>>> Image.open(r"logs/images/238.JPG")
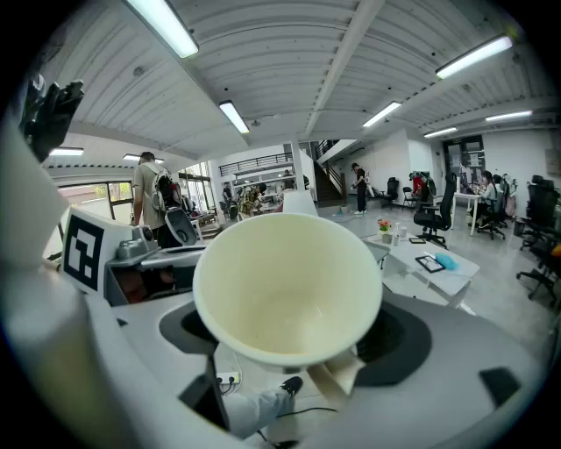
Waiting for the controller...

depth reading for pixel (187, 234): 1.20 m
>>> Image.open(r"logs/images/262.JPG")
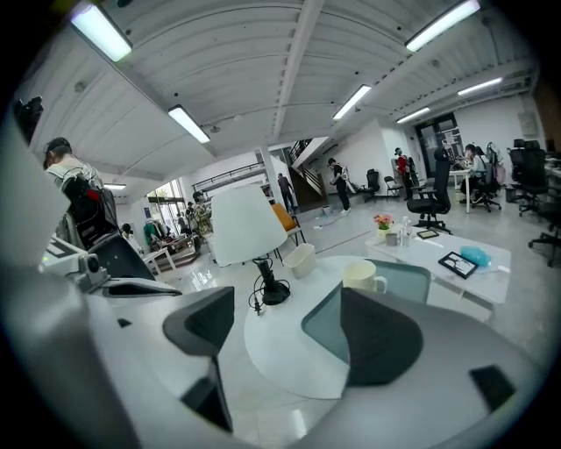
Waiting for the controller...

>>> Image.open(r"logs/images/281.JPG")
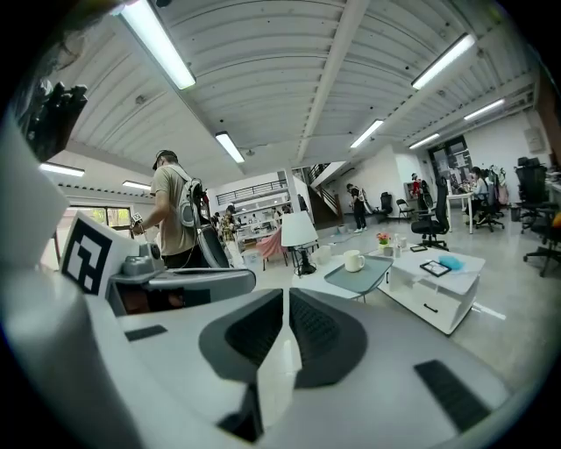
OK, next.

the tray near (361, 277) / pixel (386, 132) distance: 4.47 m
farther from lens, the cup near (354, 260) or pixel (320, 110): Pixel (320, 110)
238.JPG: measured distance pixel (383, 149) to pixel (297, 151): 3.35 m
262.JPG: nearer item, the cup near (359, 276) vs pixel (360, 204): The cup near (359, 276)
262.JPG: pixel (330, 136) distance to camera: 4.16 m
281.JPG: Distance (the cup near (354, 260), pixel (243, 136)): 2.98 m
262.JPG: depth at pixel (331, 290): 0.37 m
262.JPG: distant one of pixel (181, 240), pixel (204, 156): Pixel (181, 240)
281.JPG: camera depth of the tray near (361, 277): 0.53 m
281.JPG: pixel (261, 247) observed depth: 2.66 m
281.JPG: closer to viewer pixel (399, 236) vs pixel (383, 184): Pixel (399, 236)
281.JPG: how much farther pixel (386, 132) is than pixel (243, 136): 0.38 m
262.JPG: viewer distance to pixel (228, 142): 3.13 m
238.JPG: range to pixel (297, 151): 3.76 m
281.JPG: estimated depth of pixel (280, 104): 1.77 m
